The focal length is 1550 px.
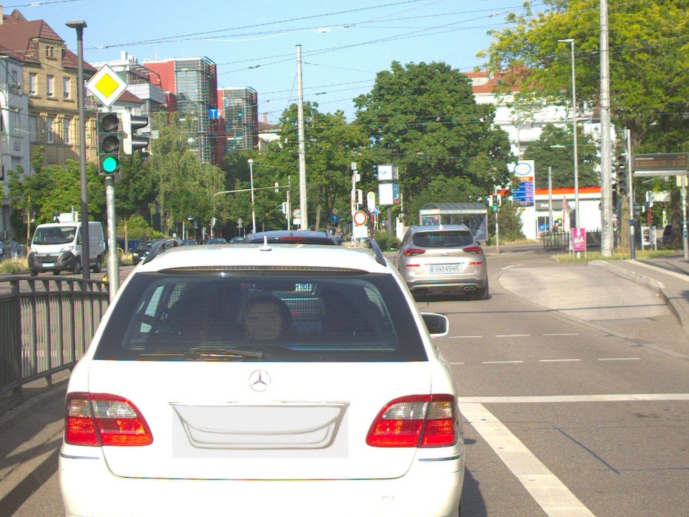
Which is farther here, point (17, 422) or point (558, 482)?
point (17, 422)

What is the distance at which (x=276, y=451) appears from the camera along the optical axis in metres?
6.12

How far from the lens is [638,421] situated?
40.5 ft

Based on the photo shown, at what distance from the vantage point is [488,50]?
66333 mm

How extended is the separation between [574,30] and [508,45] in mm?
3411

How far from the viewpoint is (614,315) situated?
25.6 meters

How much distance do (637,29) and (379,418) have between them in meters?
60.5

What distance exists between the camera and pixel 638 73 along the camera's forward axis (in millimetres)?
65704

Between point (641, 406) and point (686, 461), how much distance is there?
3138mm

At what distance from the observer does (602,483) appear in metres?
9.51

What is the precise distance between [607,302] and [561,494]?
67.6 feet

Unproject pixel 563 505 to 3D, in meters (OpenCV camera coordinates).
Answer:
(1.25, 1.39, 8.83)

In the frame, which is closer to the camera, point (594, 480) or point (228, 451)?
point (228, 451)

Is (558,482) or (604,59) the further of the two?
(604,59)

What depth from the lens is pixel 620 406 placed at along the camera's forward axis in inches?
535

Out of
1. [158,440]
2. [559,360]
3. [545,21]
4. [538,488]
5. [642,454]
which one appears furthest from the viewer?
[545,21]

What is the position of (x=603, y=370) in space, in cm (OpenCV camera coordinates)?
(284, 121, 1699)

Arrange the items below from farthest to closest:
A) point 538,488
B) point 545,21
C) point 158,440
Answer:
point 545,21
point 538,488
point 158,440

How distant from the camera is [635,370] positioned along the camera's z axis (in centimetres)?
1687

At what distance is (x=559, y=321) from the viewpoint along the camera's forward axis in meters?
25.4

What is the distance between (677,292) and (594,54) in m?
43.0

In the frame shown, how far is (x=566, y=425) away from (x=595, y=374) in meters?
4.25

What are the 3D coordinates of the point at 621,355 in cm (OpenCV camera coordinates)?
(337, 117, 1891)
